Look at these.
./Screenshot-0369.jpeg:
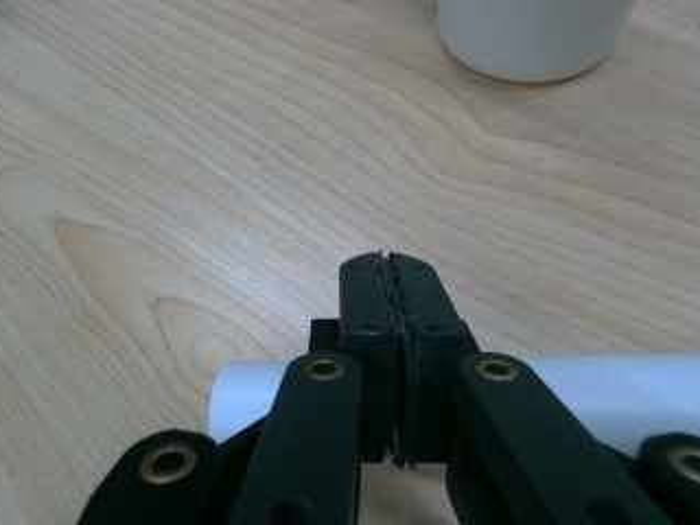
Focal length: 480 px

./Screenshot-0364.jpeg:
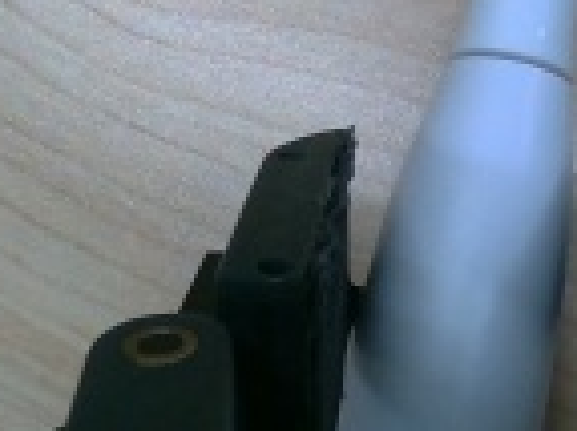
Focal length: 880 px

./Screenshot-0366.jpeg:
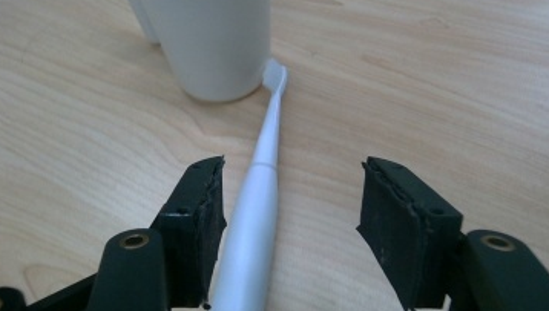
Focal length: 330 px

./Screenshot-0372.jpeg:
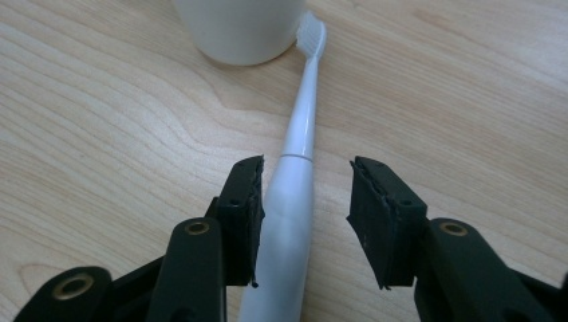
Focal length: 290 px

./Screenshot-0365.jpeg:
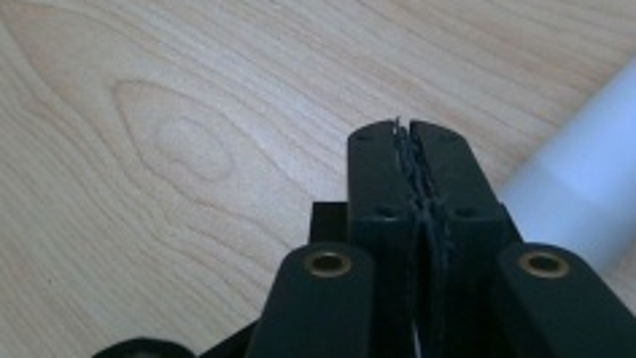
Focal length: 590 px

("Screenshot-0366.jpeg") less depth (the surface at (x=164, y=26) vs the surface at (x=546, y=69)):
surface at (x=164, y=26)
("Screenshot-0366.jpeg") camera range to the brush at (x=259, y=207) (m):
0.171
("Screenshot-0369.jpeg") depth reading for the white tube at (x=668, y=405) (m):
0.086
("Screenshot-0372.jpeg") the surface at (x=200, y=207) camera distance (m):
0.145
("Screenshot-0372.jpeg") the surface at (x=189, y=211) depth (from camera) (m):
0.145
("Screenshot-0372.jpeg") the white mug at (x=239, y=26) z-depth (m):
0.136
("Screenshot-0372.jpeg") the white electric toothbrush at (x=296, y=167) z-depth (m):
0.121
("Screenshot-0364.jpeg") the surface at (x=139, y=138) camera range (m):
0.130
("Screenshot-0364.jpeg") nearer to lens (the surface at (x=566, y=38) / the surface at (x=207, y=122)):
surface at (x=566, y=38)
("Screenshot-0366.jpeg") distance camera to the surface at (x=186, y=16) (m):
0.169
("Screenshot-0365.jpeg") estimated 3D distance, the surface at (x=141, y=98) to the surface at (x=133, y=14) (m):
0.030
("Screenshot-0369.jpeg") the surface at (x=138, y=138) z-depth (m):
0.187
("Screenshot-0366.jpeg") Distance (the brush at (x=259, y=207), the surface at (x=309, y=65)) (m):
0.124
